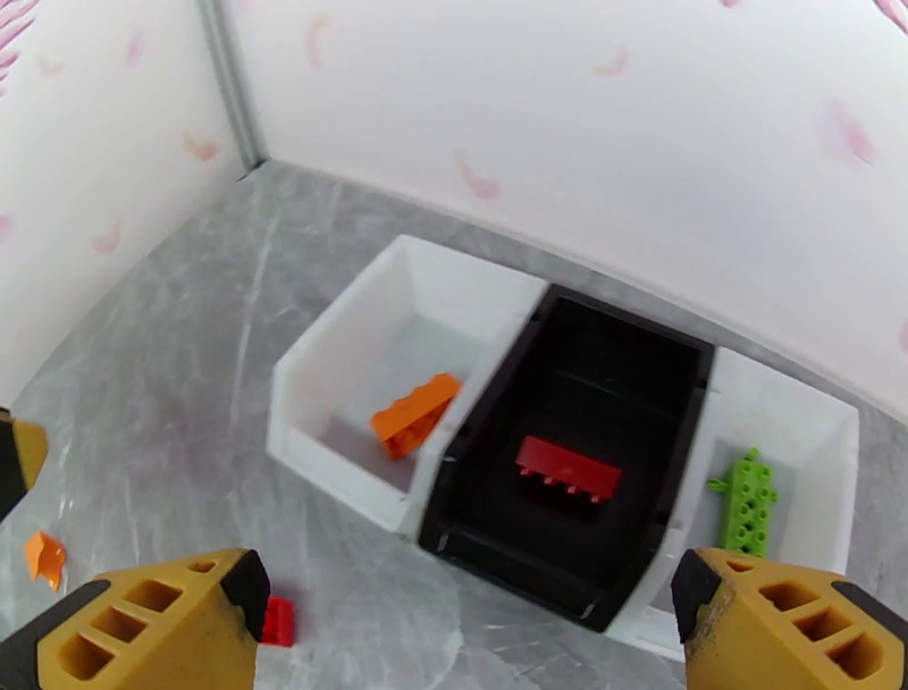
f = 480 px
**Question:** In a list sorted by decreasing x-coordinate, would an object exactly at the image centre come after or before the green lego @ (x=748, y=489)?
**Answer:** after

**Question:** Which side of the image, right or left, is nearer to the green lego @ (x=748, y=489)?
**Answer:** right

